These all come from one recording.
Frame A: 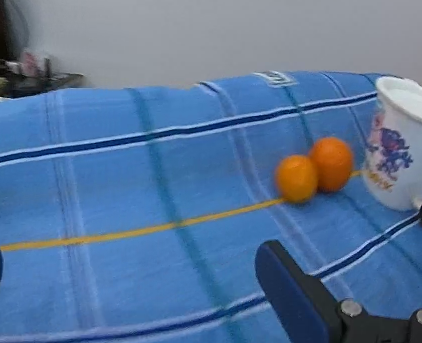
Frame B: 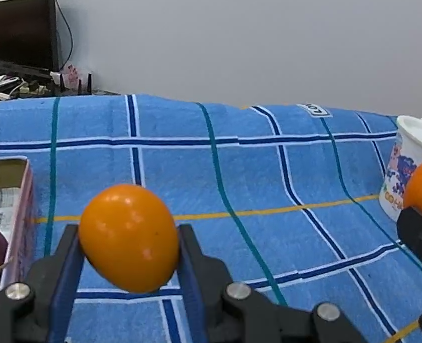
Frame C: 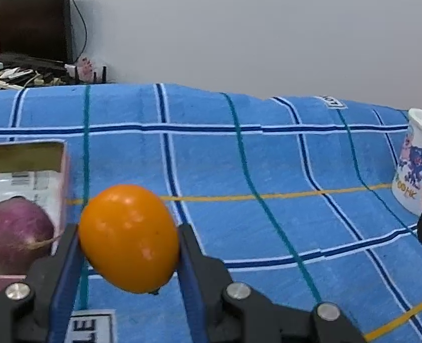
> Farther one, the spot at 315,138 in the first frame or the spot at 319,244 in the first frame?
spot at 315,138 in the first frame
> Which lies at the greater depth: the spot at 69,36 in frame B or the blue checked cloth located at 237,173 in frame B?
spot at 69,36 in frame B
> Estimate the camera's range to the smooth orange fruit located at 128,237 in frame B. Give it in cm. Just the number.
9.6
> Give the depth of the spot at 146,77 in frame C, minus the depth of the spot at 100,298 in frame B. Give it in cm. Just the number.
132.5
